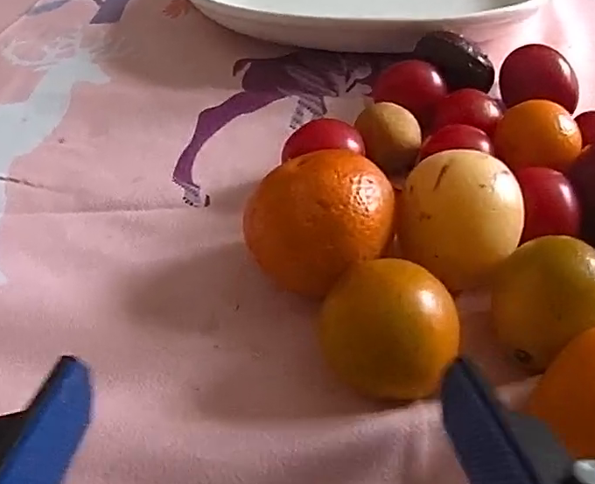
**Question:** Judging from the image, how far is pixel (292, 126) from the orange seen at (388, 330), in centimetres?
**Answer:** 13.8 centimetres or so.

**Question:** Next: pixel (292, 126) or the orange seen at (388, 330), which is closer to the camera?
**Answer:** The orange seen at (388, 330) is nearer the lens.

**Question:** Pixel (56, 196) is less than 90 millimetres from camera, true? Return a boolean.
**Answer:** false

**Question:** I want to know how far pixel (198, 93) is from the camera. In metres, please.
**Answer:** 0.268 metres, roughly.

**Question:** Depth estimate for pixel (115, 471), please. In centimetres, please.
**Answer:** About 12.8 centimetres from the camera.

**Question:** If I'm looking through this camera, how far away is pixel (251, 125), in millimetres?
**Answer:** Approximately 245 millimetres.

